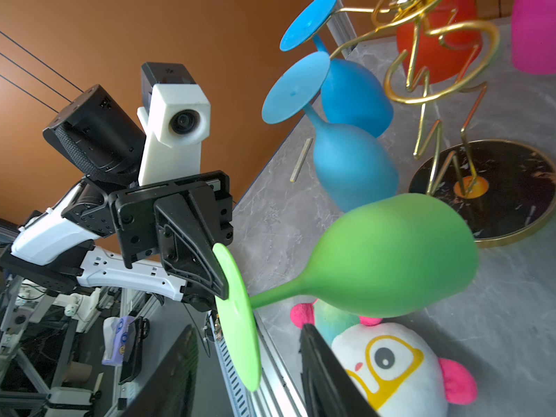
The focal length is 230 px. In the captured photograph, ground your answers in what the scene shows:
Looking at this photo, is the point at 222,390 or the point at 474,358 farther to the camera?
the point at 222,390

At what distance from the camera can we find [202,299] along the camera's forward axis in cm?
47.3

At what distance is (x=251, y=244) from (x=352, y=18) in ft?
2.30

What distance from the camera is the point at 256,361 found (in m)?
0.11

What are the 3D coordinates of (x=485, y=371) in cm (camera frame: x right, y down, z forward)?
(22.7, 16.9, 29.7)

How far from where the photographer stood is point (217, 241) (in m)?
0.16

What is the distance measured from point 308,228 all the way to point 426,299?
0.38 metres

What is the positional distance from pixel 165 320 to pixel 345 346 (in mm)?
616

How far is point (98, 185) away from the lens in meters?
0.23

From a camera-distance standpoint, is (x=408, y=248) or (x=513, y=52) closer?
(x=408, y=248)

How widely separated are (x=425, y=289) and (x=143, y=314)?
0.94 meters

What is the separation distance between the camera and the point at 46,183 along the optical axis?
53.2 cm

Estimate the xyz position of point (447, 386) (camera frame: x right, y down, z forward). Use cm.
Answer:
(17.5, 17.5, 27.7)

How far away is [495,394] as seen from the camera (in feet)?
0.94

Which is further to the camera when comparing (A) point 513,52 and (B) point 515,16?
(A) point 513,52

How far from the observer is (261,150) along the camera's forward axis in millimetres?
800

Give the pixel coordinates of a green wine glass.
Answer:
(392,252)

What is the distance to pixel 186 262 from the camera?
182 mm
